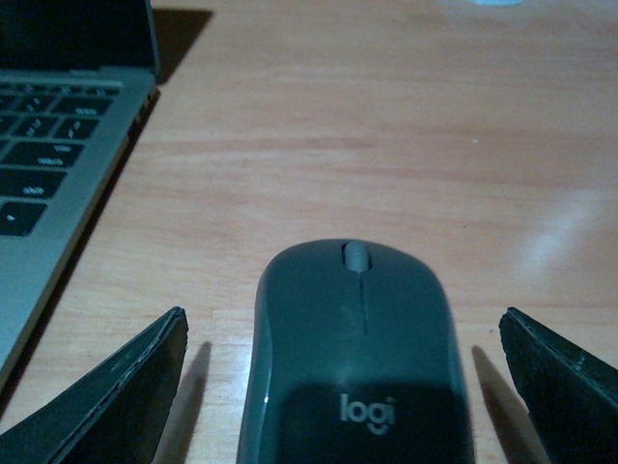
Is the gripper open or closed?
The gripper is open.
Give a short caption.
Gripper reaching for a computer mouse
To center the gripper's aim on the laptop near <58, 185>, which vertical direction in the camera picture? Answer in a sentence.
For the fingers to point right at the laptop near <58, 185>, the wrist-cam view says move up.
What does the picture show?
A dark Logi computer mouse sits on a wooden surface between two black gripper fingers, with part of a laptop at the left.
